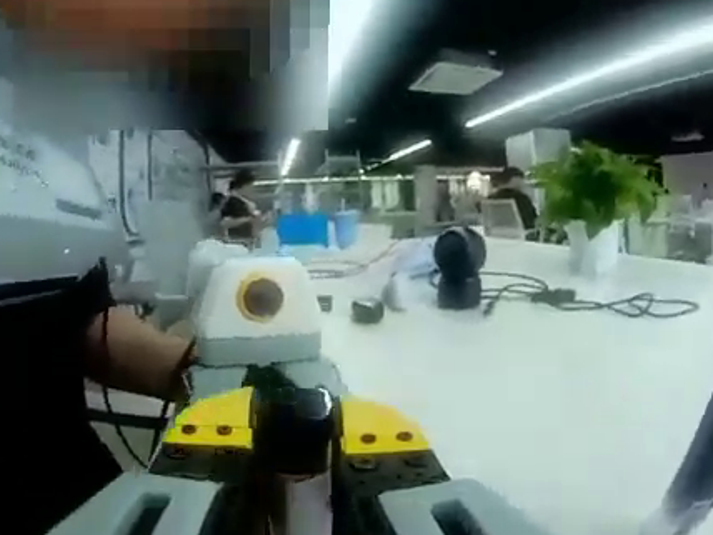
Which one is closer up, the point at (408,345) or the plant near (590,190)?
point at (408,345)
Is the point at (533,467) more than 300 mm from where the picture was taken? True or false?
false
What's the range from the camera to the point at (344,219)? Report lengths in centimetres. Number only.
153.8
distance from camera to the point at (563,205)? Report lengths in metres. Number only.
0.715
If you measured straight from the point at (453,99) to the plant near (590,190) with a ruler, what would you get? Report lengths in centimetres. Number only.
445.6
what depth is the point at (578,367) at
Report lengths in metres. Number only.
0.329
